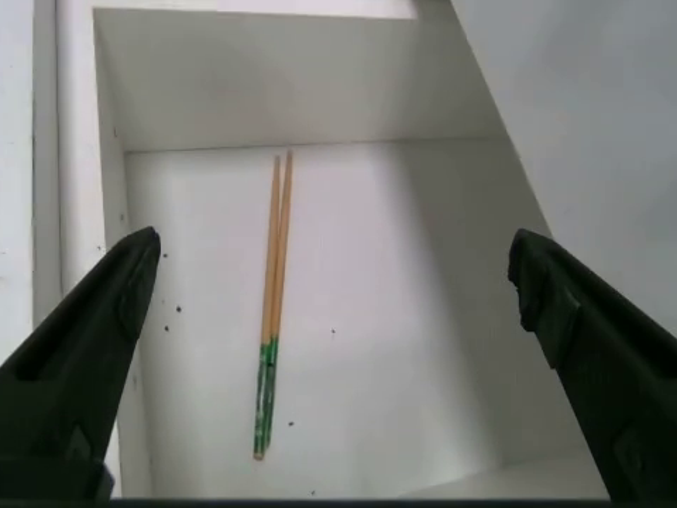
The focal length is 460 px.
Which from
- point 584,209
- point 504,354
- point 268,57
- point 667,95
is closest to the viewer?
point 667,95

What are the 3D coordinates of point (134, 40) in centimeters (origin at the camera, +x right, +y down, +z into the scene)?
(-11.7, -12.3, 25.4)

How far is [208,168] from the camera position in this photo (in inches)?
14.17

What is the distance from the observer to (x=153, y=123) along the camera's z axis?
1.054 feet

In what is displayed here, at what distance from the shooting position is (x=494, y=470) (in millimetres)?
333

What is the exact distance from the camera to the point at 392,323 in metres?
0.356

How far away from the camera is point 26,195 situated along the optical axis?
0.496ft

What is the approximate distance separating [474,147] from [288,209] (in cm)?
19.6

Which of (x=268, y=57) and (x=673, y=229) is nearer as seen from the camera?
(x=673, y=229)

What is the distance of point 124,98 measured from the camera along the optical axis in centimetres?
29.1

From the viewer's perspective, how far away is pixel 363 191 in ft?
1.289

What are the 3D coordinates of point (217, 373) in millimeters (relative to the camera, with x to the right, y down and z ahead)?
(-82, 81, 306)

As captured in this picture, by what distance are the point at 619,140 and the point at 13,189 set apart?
0.220 meters

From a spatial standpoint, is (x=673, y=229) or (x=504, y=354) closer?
(x=673, y=229)

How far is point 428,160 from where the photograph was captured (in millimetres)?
422

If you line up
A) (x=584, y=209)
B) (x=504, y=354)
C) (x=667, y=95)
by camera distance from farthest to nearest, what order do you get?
(x=504, y=354) > (x=584, y=209) > (x=667, y=95)

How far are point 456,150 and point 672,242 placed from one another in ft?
0.941

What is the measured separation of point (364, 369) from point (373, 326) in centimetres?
3.3

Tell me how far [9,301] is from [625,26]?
231 mm

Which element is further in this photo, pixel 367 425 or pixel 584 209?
pixel 367 425

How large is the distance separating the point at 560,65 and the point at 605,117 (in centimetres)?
3.2

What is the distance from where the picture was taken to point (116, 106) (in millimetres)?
295

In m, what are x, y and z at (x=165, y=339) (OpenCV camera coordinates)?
(-0.119, 0.059, 0.306)
